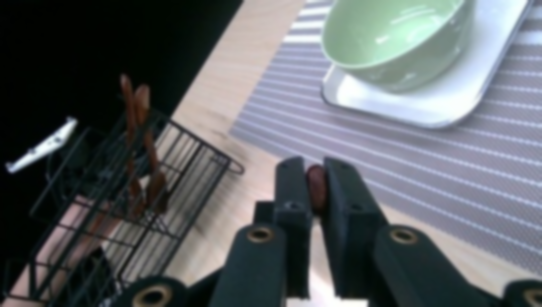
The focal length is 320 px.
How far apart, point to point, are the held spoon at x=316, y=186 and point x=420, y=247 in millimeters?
40
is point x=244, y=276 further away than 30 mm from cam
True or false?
true
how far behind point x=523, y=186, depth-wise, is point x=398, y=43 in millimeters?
103
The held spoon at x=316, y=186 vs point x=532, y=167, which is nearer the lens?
held spoon at x=316, y=186
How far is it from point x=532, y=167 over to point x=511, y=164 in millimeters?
11
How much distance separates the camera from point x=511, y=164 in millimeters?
202
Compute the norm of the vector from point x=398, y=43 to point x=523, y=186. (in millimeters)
165
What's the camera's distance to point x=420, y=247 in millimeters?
63
